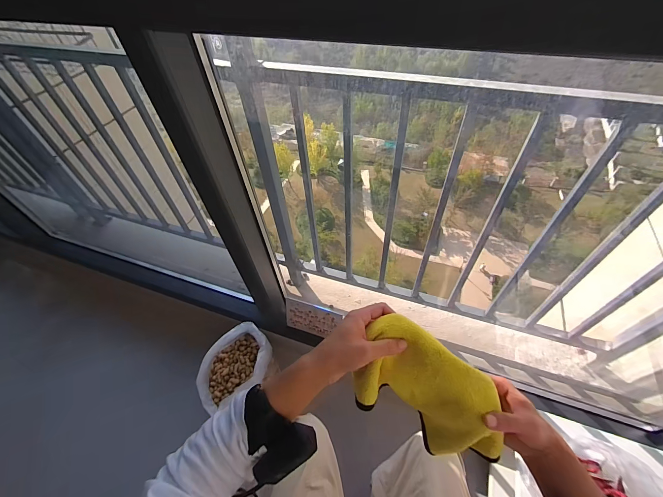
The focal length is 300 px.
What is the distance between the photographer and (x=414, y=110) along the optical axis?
44.4cm

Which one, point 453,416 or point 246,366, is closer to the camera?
point 453,416

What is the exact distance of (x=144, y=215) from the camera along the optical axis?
135.6cm

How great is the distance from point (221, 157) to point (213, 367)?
79.0 centimetres

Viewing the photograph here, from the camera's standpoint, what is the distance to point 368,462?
1.09 metres

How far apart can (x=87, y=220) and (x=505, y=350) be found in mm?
1972

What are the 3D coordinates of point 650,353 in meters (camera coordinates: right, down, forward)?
(0.966, 0.318, 0.916)

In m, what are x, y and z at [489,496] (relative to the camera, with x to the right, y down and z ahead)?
(0.456, 0.715, 0.872)

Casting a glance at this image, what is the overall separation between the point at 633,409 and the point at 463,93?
43.48 inches

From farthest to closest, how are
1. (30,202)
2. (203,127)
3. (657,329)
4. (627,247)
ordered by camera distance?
(30,202) → (627,247) → (657,329) → (203,127)

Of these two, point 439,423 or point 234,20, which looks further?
point 234,20

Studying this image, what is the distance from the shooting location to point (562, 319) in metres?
1.43

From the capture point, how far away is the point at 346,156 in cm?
75.6

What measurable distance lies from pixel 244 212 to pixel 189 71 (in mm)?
293

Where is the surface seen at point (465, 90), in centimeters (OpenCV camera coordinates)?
(17.5, -20.6, 39.5)

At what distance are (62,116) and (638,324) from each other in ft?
6.70

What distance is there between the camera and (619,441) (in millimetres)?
752

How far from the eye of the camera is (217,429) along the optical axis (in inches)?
12.77

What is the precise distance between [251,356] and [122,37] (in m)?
0.95

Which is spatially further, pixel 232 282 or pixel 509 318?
pixel 232 282

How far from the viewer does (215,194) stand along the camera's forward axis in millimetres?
613

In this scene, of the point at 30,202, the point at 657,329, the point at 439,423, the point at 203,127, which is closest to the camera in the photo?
the point at 439,423

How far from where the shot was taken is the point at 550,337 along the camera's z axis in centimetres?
99.3
